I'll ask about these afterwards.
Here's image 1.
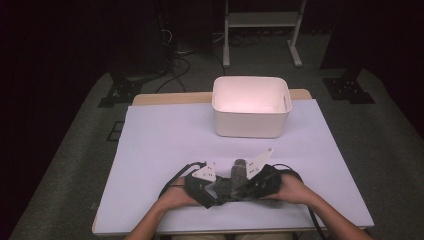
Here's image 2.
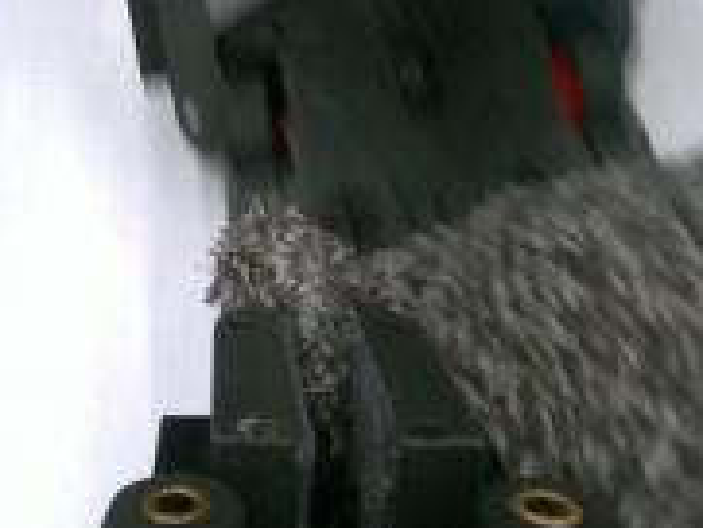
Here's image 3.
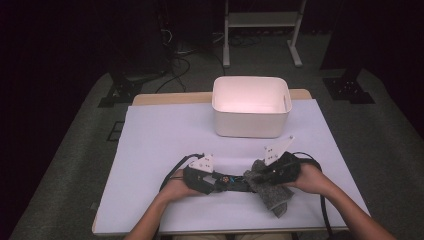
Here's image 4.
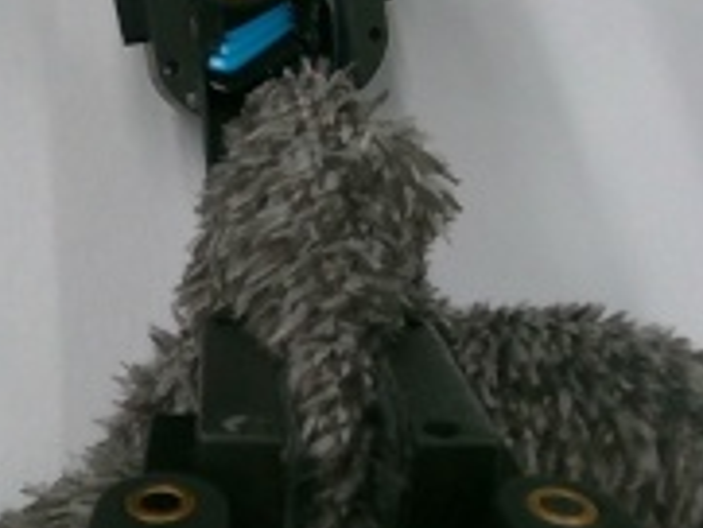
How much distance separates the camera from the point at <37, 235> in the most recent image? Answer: ~19.5 cm
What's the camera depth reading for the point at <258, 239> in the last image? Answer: ~9.8 cm
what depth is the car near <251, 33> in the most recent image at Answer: ~16.7 cm
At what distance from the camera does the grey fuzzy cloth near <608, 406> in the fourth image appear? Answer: ~10.0 cm
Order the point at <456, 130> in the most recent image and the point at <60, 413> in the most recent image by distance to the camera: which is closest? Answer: the point at <60, 413> in the most recent image
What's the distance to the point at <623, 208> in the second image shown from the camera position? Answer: ~11.1 cm
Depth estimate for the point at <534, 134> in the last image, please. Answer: ~22.2 cm
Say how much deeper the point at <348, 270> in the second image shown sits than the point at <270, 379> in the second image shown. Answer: ~2.3 cm
